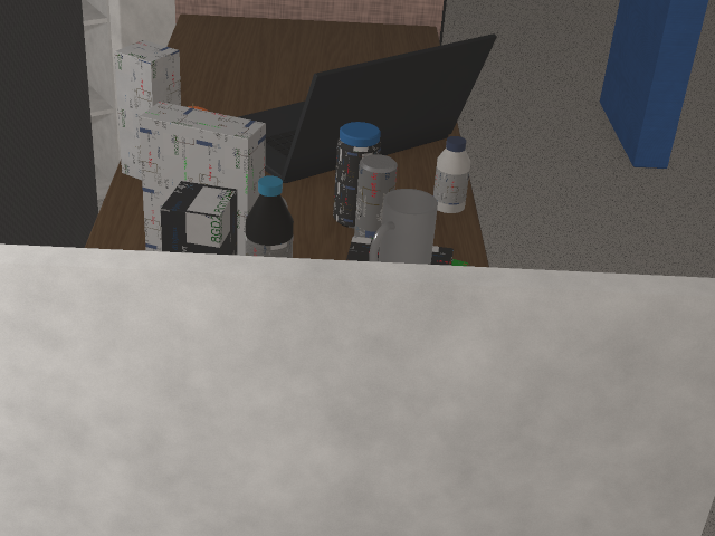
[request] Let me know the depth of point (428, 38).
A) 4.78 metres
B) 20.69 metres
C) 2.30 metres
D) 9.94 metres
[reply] C) 2.30 metres
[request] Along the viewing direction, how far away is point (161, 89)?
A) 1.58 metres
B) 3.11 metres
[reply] A) 1.58 metres
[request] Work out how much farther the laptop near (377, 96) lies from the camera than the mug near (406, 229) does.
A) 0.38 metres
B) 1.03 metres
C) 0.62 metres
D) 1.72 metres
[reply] A) 0.38 metres
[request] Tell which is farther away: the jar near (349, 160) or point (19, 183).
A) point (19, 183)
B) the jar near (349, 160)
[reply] A) point (19, 183)
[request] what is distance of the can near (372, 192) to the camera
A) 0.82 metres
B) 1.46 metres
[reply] B) 1.46 metres
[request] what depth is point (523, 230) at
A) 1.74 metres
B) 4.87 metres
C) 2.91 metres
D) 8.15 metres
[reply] C) 2.91 metres
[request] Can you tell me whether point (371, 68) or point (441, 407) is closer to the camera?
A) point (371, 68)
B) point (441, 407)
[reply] B) point (441, 407)
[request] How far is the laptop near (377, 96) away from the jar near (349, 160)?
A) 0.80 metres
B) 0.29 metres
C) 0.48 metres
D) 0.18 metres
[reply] D) 0.18 metres
